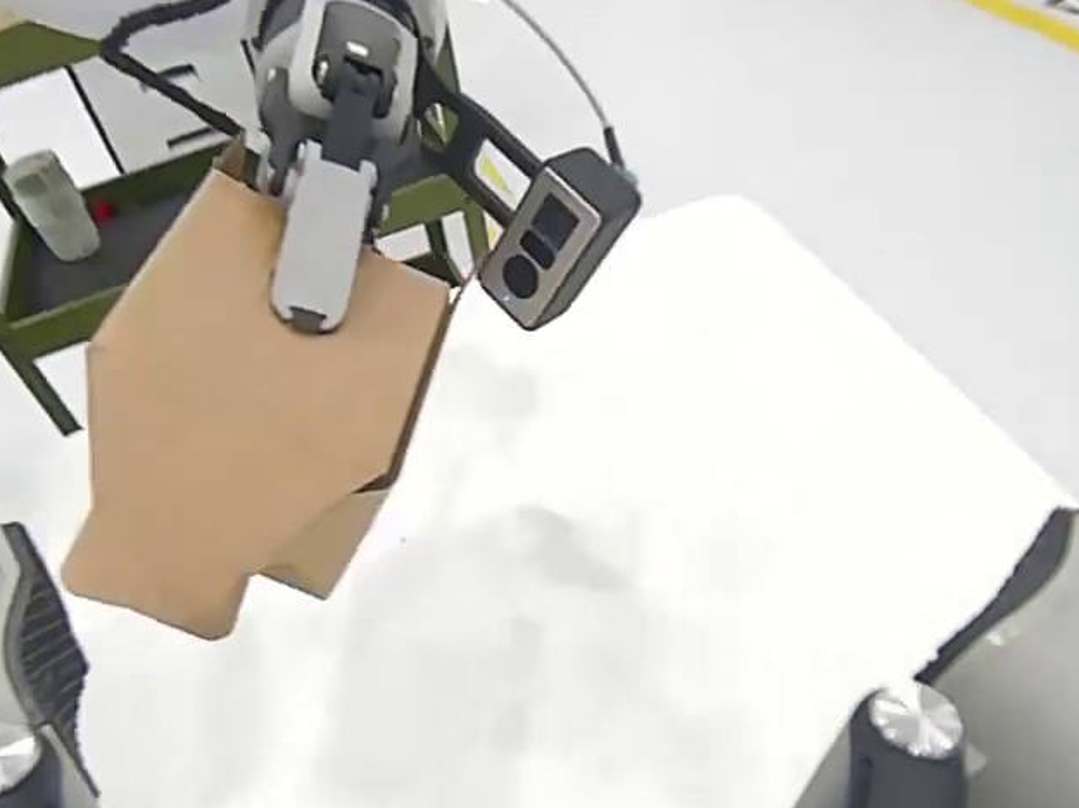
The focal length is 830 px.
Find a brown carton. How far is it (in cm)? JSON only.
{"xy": [244, 448], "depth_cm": 21.6}
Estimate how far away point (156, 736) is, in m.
0.458
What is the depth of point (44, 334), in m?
0.983
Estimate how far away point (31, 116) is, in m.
2.600
